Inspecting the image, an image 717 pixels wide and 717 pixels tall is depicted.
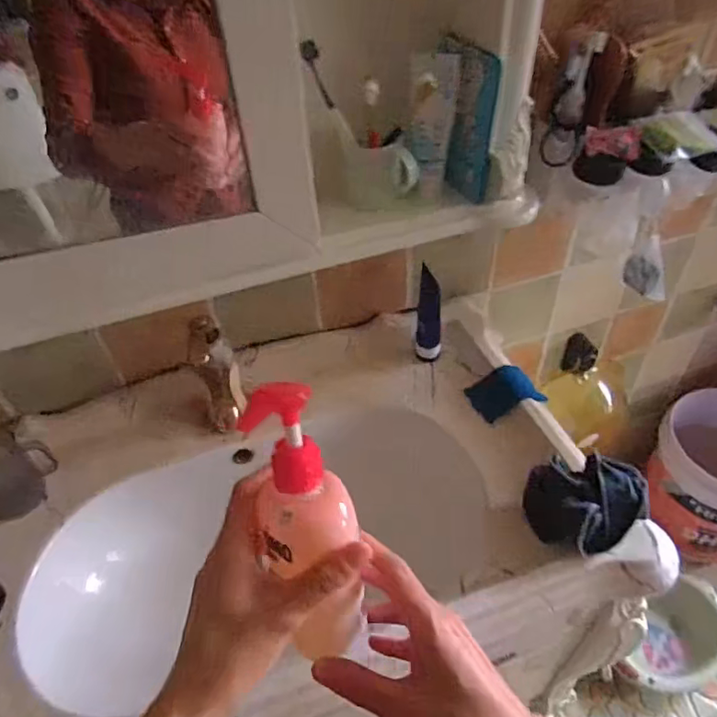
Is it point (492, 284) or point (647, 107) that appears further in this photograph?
point (492, 284)

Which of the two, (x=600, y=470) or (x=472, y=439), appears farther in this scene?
(x=472, y=439)

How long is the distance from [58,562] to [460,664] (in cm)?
57.7

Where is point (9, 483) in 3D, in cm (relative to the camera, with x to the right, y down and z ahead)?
(-44.7, 16.0, 70.1)

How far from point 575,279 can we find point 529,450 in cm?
38.5

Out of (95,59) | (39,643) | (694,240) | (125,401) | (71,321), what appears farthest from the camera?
(694,240)

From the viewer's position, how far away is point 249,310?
77.8cm

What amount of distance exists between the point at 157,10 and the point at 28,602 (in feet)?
3.057

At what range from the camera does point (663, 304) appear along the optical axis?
43.60 inches

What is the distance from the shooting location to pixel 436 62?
0.564m

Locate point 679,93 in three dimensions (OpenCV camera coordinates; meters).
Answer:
(0.417, -0.344, 0.709)

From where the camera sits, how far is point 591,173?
71.4cm

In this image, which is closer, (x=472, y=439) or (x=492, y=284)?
(x=472, y=439)

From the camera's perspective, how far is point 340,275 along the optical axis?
810 millimetres

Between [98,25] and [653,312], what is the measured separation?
1134mm

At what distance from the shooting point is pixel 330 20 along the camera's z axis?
54.3 cm

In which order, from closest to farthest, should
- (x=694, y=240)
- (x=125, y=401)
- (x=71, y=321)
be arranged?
1. (x=71, y=321)
2. (x=125, y=401)
3. (x=694, y=240)

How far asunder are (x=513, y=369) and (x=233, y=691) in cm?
60.2

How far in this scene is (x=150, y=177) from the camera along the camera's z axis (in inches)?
40.50

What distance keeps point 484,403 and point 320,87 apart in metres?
0.463

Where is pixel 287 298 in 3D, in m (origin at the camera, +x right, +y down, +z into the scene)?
(-0.104, -0.088, 0.798)

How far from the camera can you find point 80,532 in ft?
2.280

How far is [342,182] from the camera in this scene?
63.1 centimetres
